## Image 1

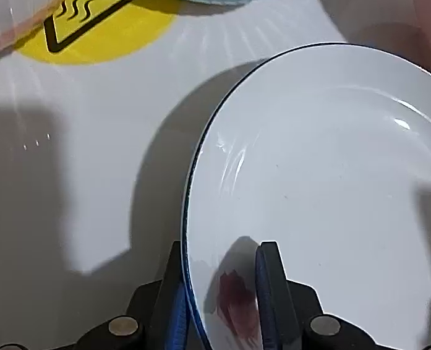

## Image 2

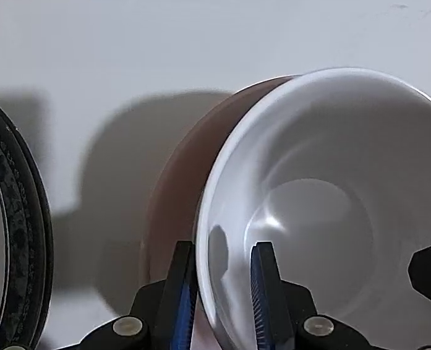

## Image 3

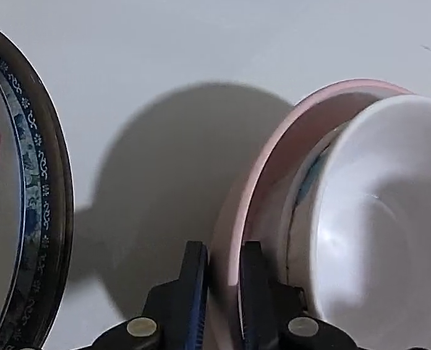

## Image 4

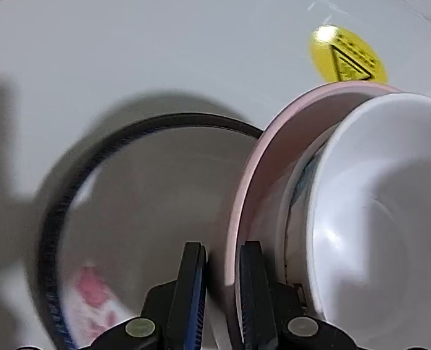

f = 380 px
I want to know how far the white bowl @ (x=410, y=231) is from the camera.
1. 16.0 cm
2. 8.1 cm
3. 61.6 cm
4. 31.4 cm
1. 16.0 cm

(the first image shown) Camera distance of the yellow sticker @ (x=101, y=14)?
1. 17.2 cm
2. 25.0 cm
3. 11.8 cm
1. 17.2 cm

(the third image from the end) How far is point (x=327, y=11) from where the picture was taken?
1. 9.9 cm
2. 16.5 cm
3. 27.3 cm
3. 27.3 cm

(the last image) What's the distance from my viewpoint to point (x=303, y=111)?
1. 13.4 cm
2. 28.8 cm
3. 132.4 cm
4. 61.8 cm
1. 13.4 cm

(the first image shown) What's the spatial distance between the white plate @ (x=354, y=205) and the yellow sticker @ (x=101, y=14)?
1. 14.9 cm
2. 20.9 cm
1. 14.9 cm

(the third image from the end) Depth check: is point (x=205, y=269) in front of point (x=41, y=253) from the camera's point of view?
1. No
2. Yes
2. Yes

